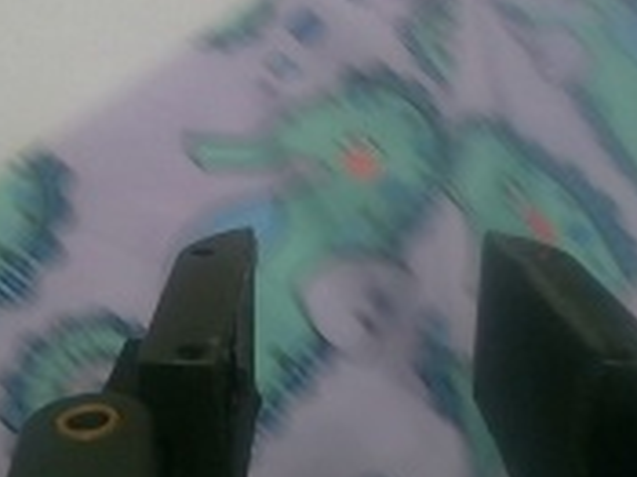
Looking at this photo, what's the depth of the surface at (158, 121)? Tell me briefly.
About 19 cm from the camera.
For this image, determine the depth of the surface at (114, 220). Tell me briefly.
Close to 17 cm.
Has the surface at (591, 49) got more than 10 cm of space between it and the camera? Reply YES or NO.
YES
Is the surface at (529, 318) in front of the surface at (285, 158), as seen from the camera? Reply YES or NO.
YES
Depth to the surface at (576, 234), please. Answer in a sentence.
The depth is 18 cm.
i need the depth for the surface at (595, 45)
Tell me briefly.
Around 23 cm.
